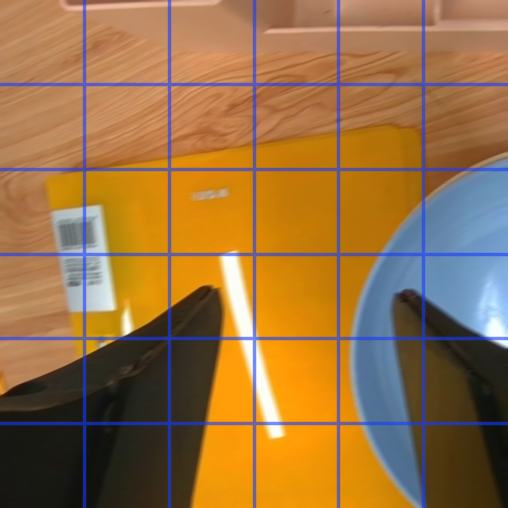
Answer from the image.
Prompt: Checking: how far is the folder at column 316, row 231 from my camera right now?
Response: 27.9 cm

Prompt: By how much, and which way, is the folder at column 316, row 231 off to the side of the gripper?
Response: 0.7 cm right

